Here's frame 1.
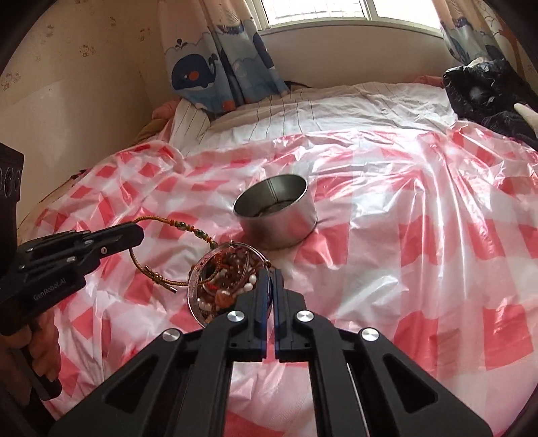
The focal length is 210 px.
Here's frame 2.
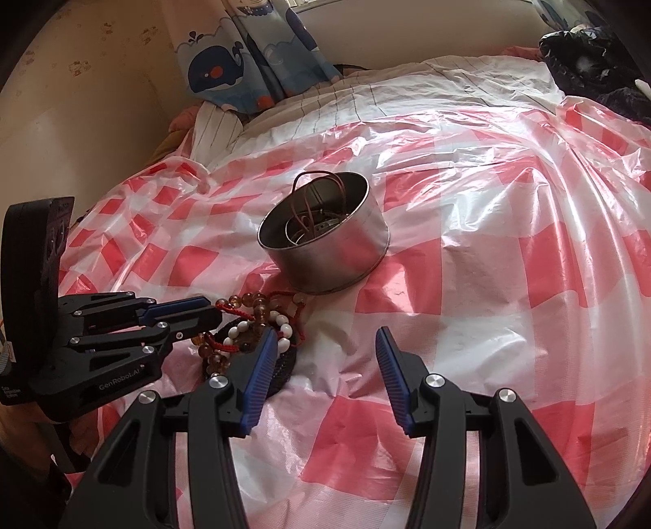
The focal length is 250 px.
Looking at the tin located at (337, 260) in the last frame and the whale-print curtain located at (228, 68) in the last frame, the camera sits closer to the tin.
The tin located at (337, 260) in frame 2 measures 8.7cm across.
